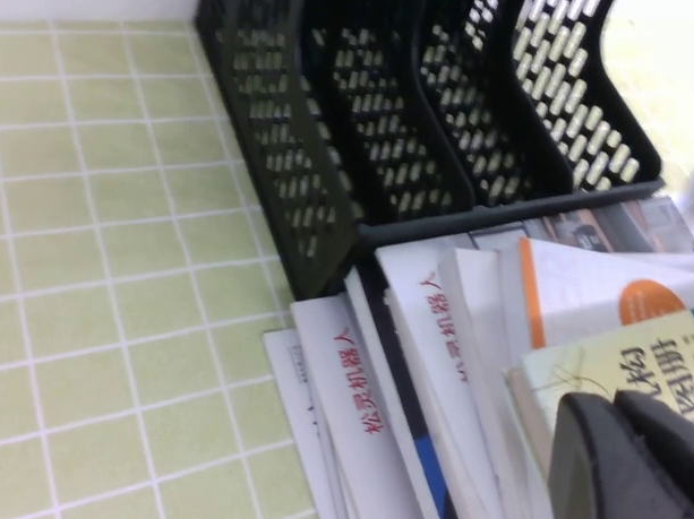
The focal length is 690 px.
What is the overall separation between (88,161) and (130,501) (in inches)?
8.82

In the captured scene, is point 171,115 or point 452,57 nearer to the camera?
point 171,115

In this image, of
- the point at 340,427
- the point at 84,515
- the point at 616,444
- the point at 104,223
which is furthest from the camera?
the point at 104,223

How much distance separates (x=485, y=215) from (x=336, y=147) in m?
0.17

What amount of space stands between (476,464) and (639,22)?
0.61 metres

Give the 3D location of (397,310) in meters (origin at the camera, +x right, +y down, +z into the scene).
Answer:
(0.028, 0.028, 0.375)

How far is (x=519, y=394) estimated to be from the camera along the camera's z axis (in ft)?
1.00

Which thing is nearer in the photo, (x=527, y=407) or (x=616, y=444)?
(x=616, y=444)

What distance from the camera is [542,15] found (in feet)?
1.79

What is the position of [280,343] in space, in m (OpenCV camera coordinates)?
(-0.042, 0.053, 0.430)

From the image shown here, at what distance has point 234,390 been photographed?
0.41 m

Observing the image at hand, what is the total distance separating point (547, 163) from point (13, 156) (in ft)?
1.21

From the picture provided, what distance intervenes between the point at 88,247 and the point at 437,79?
1.044ft

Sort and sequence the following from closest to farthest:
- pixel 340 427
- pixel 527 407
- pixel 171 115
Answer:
1. pixel 527 407
2. pixel 340 427
3. pixel 171 115

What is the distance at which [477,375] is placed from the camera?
355mm

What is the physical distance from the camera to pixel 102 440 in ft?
1.22

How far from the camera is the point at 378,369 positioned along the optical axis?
0.38 meters

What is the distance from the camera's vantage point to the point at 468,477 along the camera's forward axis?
1.097 feet

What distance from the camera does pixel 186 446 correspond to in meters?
0.38

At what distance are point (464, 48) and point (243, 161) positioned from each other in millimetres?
236

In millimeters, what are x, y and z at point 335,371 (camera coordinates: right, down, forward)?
(-7, 66, 404)

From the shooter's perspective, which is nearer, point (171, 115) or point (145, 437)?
point (145, 437)

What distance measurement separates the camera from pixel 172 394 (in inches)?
15.57
